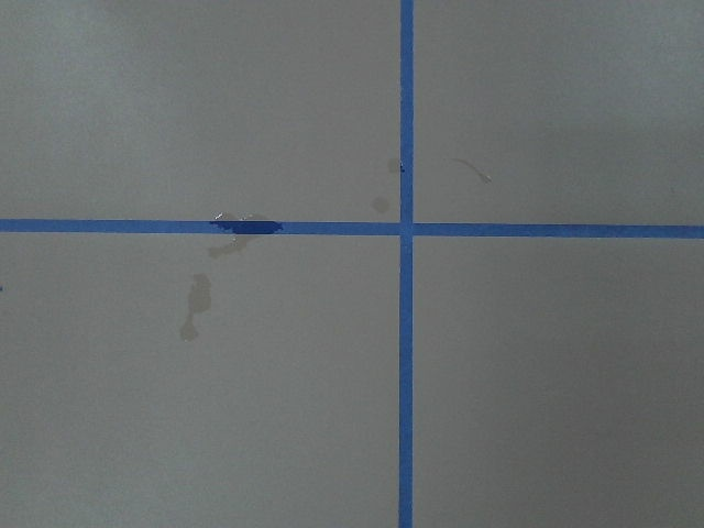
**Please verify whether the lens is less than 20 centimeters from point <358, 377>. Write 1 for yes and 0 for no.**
0

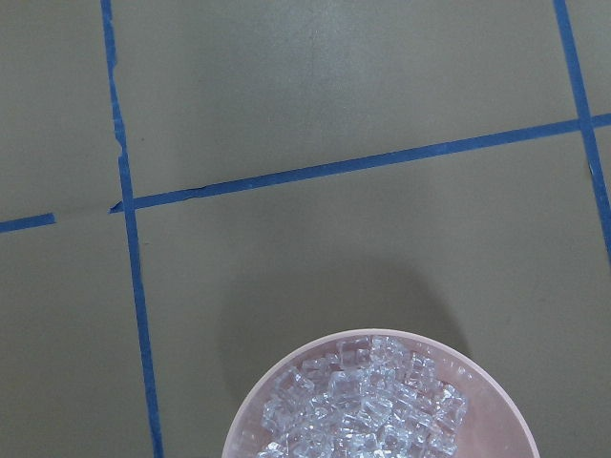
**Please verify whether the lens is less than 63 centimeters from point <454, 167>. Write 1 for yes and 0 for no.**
1

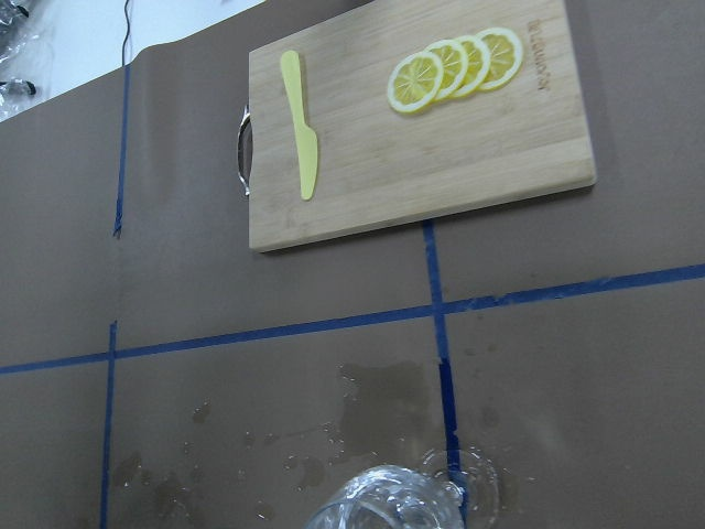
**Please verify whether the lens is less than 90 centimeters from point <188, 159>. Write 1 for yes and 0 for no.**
1

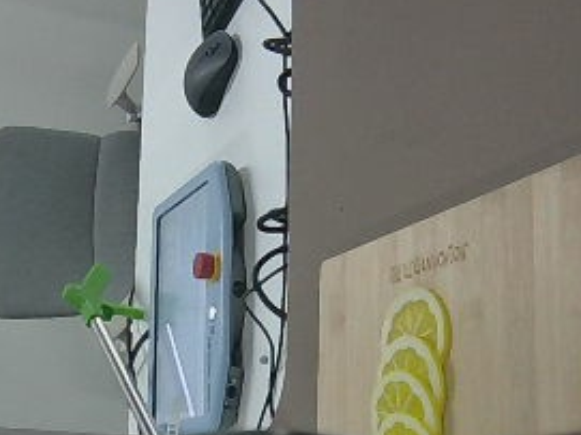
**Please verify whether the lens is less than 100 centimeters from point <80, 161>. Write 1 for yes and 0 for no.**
0

